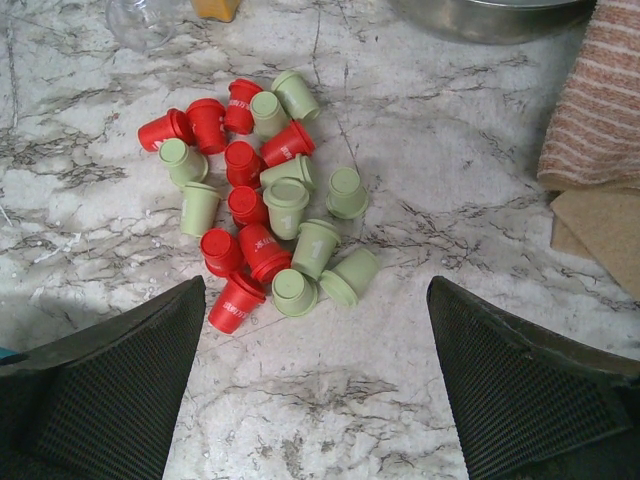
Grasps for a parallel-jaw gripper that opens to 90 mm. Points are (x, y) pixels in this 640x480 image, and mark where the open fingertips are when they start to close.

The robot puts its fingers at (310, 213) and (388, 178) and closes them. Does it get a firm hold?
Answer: No

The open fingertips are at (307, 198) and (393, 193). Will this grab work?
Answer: No

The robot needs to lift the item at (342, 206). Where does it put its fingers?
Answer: [[325, 213], [365, 185]]

